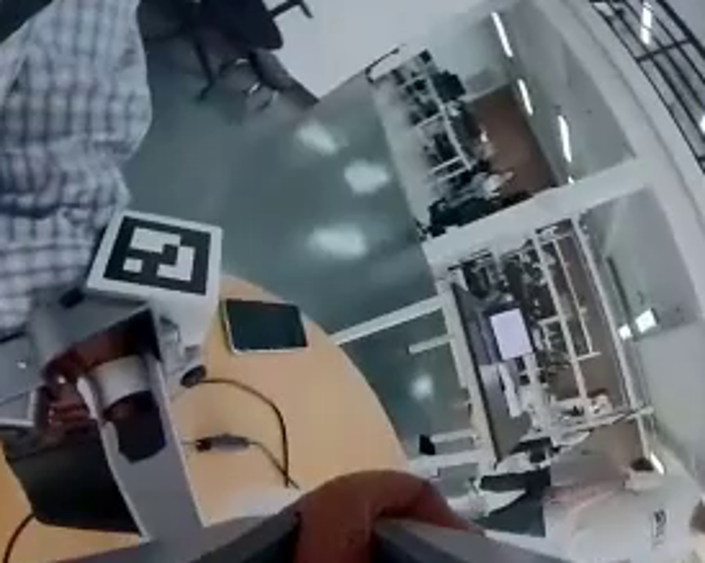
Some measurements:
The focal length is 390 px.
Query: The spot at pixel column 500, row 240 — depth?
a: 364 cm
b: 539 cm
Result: a
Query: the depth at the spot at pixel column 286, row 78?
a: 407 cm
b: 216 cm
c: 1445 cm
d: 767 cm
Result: b
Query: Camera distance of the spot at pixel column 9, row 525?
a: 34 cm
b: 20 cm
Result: b
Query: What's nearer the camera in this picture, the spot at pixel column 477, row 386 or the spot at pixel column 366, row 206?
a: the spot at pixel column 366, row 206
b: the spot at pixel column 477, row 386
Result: b
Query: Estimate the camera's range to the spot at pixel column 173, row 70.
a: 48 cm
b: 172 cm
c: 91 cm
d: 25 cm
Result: b
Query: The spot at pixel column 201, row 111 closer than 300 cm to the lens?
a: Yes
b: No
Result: a
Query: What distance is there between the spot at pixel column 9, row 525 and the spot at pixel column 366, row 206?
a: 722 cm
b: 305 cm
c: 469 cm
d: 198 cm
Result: b
